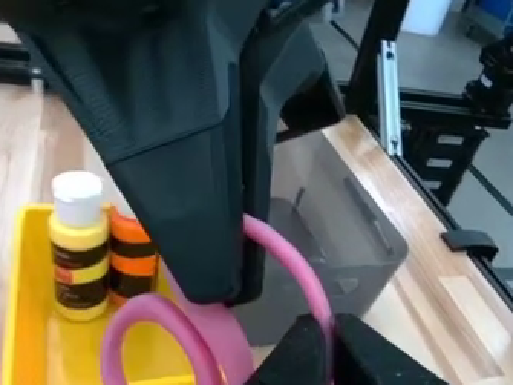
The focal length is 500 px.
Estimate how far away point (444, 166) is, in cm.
81.0
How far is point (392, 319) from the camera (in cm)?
40.9
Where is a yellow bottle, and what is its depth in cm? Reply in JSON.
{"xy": [77, 220], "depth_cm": 28.6}
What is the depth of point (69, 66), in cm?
11.2
